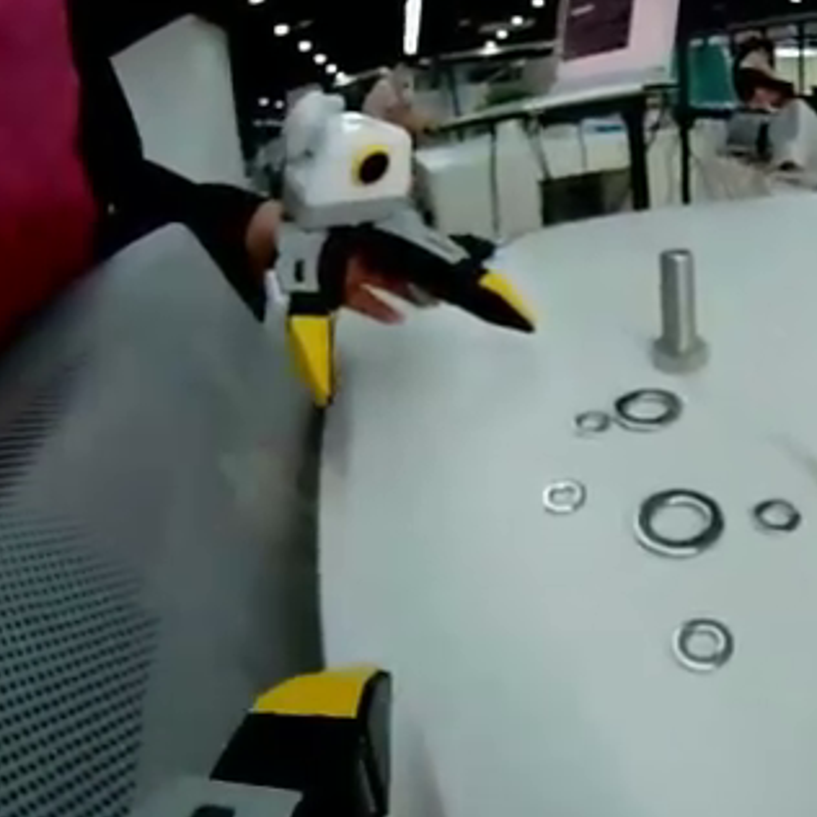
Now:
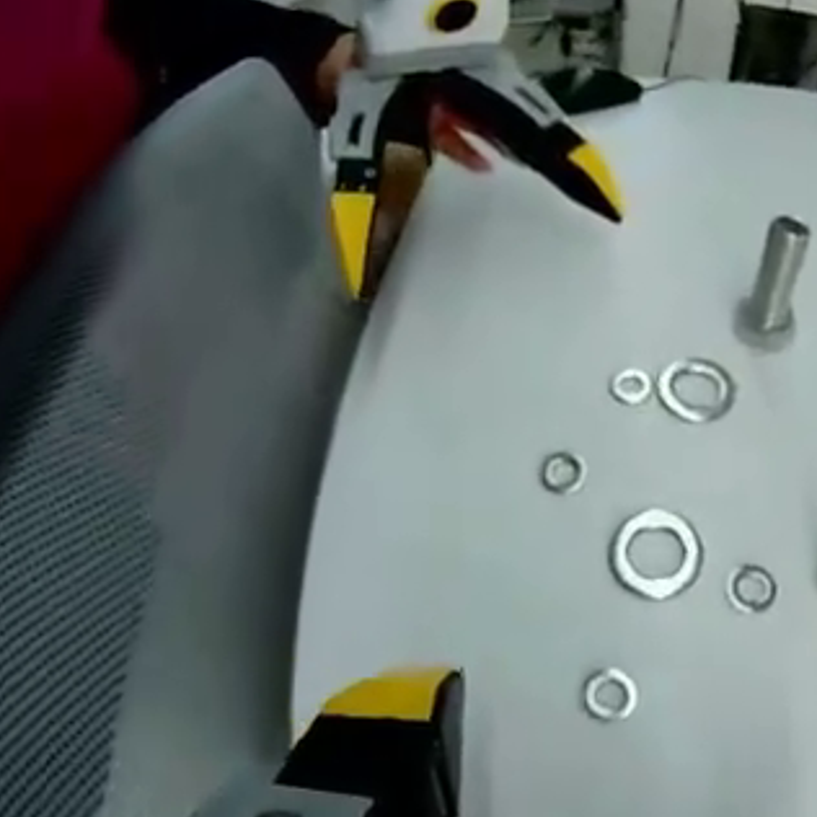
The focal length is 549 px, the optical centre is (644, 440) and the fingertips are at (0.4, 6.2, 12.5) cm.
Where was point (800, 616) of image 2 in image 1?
out of view
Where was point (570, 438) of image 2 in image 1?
[558, 471]
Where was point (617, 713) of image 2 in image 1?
[713, 661]
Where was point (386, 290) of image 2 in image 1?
[336, 419]
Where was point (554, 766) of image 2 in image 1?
[662, 727]
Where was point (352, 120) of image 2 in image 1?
[295, 264]
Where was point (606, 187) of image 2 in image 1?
[515, 302]
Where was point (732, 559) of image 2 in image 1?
[745, 502]
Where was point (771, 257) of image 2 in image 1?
[668, 288]
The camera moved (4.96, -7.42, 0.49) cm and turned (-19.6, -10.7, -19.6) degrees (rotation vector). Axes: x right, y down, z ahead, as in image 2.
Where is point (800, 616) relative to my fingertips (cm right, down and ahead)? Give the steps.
Match in image 1: out of view, so can't triangulate
Depth by eye ≈ 19.4 cm
Right of the camera ≈ 5.9 cm
Down from the camera ≈ 6.7 cm
From the fingertips = (right, down, depth) − fingertips = (5.9, 6.7, 19.4) − (0.4, 6.2, 12.5) = (5.5, 0.5, 6.9) cm
Is that point where the fingertips would close? no
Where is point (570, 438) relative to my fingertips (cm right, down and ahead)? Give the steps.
Match in image 1: (558, 471)
Lens distortion: small
Without the rotation = (558, 471) rotated by (19.6, 10.7, 19.6) degrees = (686, 268)
Parallax in y = 268 − 438 = -170 px
Pixels from centre = 268 − 440 = -172 px
Depth = (focal length × move down − pixels from centre × move ahead) ÷ parallax = (549 × (-7.42) − (-172) × 0.49) ÷ (-170) = (-4073.58 − (-84.28)) ÷ (-170) = -3989.3 ÷ (-170) = 23.5 cm
Right of the camera = (x − centre x) × depth ÷ focal length = (570 − 644) × 23.5 ÷ 549 = -3.2 cm
Down from the camera = (y − centre y) × depth ÷ focal length = (438 − 440) × 23.5 ÷ 549 = -0.1 cm
From the fingertips = (right, down, depth) − fingertips = (-3.2, -0.1, 23.5) − (0.4, 6.2, 12.5) = (-3.6, -6.3, 11.0) cm
Is that point where the fingertips would close? no
